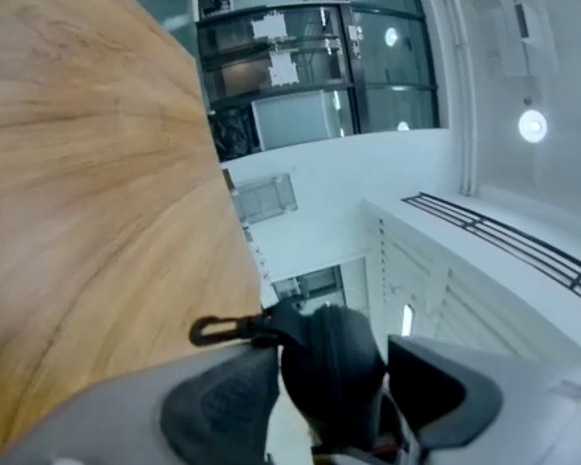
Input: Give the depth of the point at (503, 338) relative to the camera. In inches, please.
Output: 39.7 inches
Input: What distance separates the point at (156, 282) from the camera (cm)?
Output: 29.4 centimeters
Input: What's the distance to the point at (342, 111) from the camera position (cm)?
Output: 302.1 centimeters
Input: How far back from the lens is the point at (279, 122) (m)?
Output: 3.048 meters
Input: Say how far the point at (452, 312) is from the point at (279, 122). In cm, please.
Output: 364.8 centimeters
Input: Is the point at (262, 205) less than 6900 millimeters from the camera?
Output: yep
